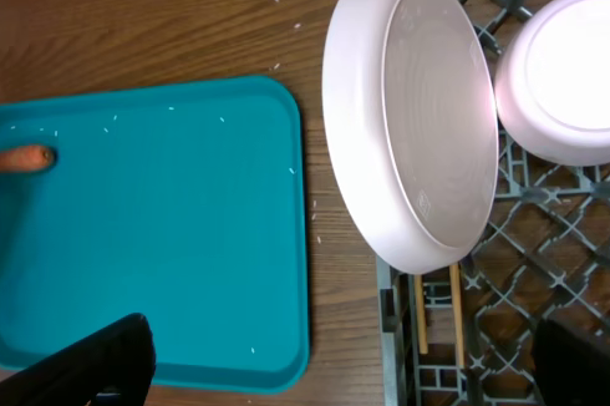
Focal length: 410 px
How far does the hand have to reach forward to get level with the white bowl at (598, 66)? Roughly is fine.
Approx. 0.17 meters.
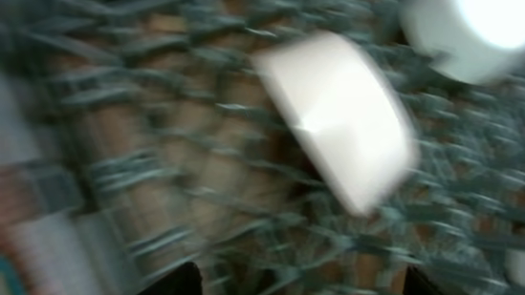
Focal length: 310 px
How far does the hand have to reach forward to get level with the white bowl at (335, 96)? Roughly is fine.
Approx. 0.11 meters.
